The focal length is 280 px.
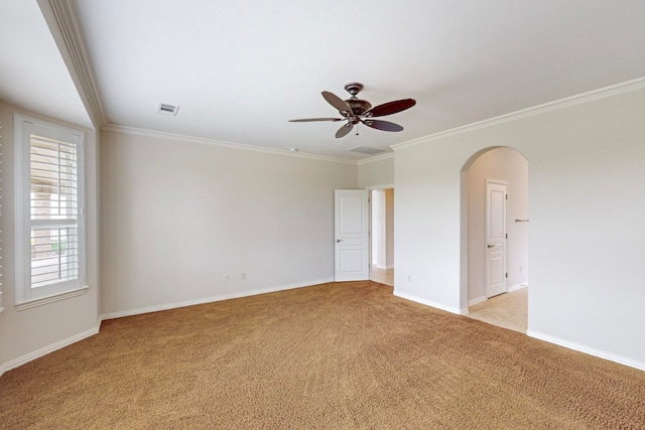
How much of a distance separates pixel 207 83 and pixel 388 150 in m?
3.67

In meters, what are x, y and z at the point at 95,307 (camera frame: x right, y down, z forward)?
(-2.76, 1.13, 3.46)

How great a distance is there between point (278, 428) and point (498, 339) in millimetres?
2705

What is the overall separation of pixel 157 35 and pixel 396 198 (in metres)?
4.10

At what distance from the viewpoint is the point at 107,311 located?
396cm

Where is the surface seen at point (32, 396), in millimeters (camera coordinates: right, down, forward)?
(-2324, 1455, 2283)

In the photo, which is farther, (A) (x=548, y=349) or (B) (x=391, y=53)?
(A) (x=548, y=349)

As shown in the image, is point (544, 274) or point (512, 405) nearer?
point (512, 405)

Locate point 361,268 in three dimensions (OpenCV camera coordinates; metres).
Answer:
(0.86, 1.18, 6.28)

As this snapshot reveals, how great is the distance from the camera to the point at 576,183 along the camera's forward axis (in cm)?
305

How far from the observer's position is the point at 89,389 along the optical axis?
7.79 ft

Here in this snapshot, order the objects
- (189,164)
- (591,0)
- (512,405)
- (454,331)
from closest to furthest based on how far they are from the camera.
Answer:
(591,0) → (512,405) → (454,331) → (189,164)

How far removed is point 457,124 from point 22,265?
17.1 feet

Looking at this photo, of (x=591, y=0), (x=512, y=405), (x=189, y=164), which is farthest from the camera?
(x=189, y=164)

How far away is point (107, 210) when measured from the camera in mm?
3957

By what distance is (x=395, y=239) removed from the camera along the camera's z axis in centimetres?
518

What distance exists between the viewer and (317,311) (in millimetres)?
4250

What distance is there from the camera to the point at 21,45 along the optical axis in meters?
1.74

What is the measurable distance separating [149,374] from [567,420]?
3358 millimetres

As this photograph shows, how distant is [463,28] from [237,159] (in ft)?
12.9

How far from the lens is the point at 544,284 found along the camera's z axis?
130 inches

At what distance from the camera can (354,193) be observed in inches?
246

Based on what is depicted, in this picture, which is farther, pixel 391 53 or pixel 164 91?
pixel 164 91
